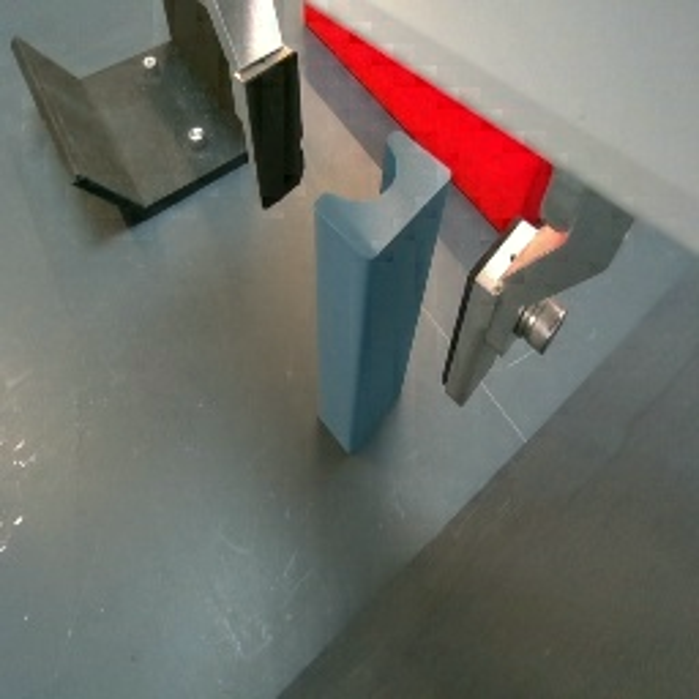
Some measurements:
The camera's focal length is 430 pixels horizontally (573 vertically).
[request] Find the distance between the dark L-shaped fixture at (124, 124) and the camera.
[reply] 280 millimetres
[request] So how far away from us is point (266, 279) in this picture?
[reply] 239 millimetres
[request] distance camera the red board at (438, 121)
[reply] 268 millimetres
[request] With point (318, 607) as zero, what's the depth of point (484, 443)?
[reply] 32 millimetres
[request] Would you say point (653, 296) lies more than 100 millimetres from where the camera is?
[reply] yes
[request] Of point (367, 577) and point (446, 252), which lies nearer to the camera?
[reply] point (367, 577)
[request] What depth would a depth sensor at the camera report for point (75, 236)?
[reply] 248 millimetres
[request] How distant is the dark L-shaped fixture at (124, 124) from point (653, 296)?
[reply] 338 millimetres
